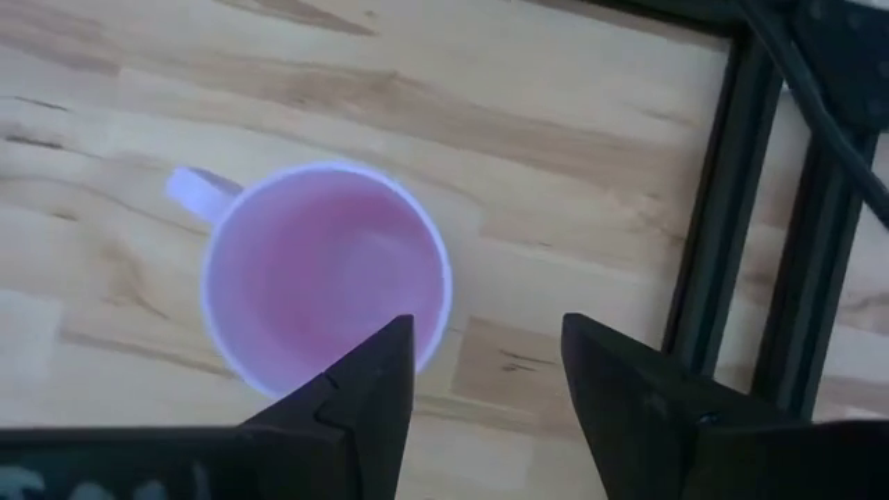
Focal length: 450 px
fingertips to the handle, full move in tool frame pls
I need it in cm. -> 14.1 centimetres left, 0.1 centimetres up, 14.2 centimetres forward
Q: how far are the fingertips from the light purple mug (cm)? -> 15.2 centimetres
